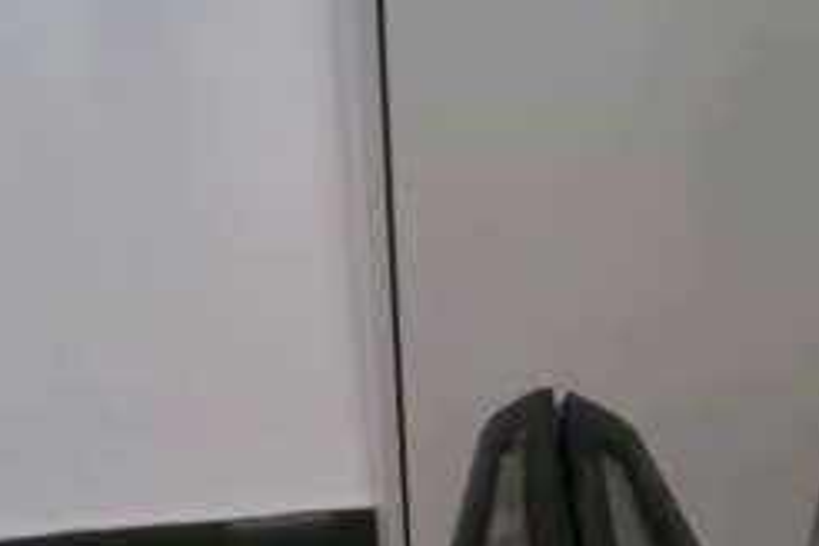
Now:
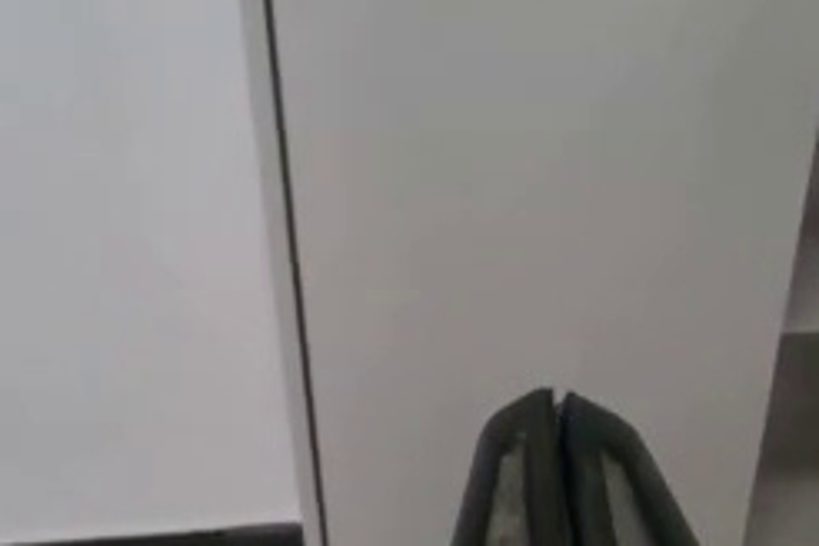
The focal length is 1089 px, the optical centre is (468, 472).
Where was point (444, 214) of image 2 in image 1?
[539, 198]
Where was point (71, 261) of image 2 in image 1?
[135, 248]
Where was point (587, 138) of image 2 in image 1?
[682, 122]
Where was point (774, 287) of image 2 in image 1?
out of view
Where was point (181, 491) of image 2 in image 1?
[237, 477]
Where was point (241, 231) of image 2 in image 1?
[303, 218]
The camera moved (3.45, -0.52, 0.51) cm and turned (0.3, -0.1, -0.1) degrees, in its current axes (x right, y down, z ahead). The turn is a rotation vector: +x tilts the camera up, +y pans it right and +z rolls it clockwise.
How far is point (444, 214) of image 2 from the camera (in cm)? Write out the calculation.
Match in image 1: (539, 198)
Lens distortion: small
With the camera's turn undone = (539, 198) rotated by (-0.3, 0.1, 0.1) degrees = (541, 204)
Shift in x = 541 - 444 = 97 px
Pixels from centre = 541 - 468 = 73 px
Depth = (focal length * move right - pixels from centre * move ahead) / shift = (1089 * 3.45 - 73 * 0.51) / 97 = (3757.05 - 37.23) / 97 = 3719.82 / 97 = 38.3 cm
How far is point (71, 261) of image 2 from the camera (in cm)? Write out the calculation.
Match in image 1: (135, 248)
Lens distortion: small
With the camera's turn undone = (135, 248) rotated by (-0.3, 0.1, 0.1) degrees = (138, 253)
Shift in x = 138 - 71 = 67 px
Pixels from centre = 138 - 468 = -330 px
Depth = (focal length * move right - pixels from centre * move ahead) / shift = (1089 * 3.45 - (-330) * 0.51) / 67 = (3757.05 - (-168.3)) / 67 = 3925.35 / 67 = 58.6 cm
